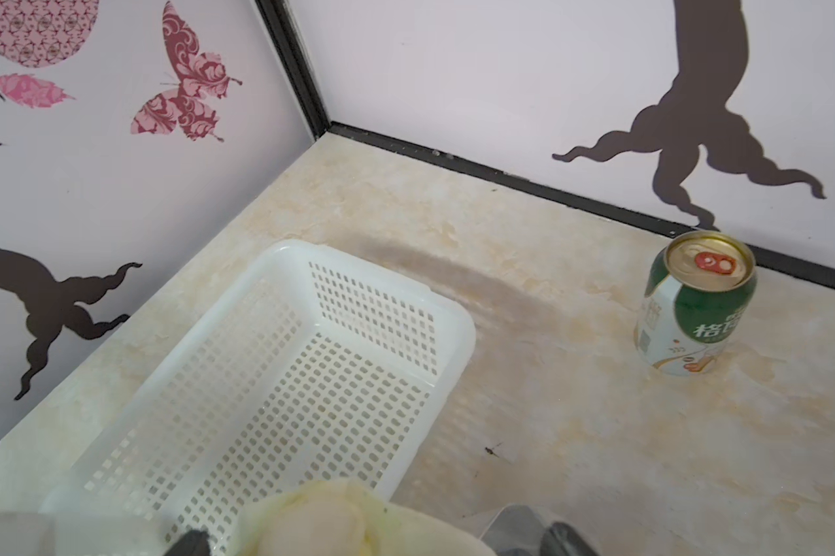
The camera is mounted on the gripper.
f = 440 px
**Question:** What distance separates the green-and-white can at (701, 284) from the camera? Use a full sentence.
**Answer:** The z-distance from the camera to the green-and-white can at (701, 284) is 31.1 cm.

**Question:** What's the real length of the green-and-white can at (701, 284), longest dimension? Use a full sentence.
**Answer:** The true length of the green-and-white can at (701, 284), not its pixel size, is 11.4 cm.

